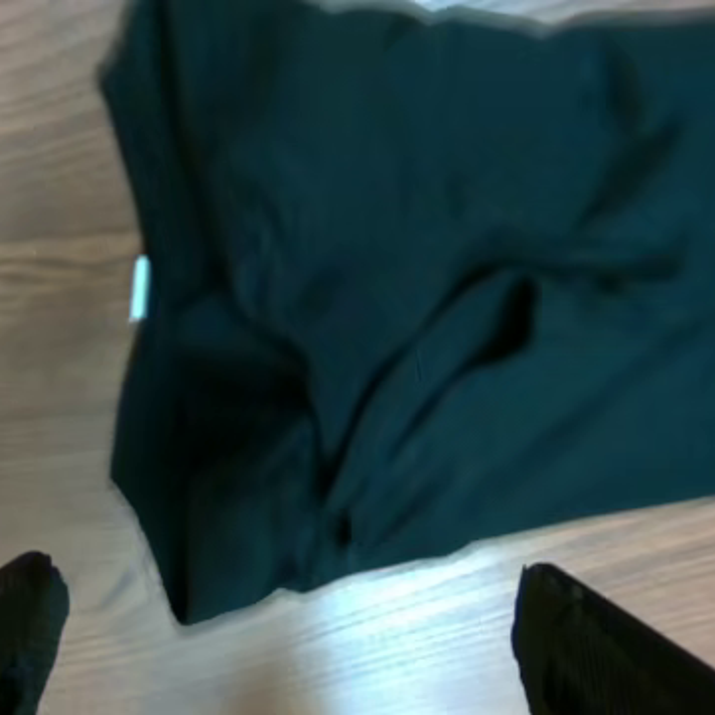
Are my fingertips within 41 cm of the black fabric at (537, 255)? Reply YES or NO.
YES
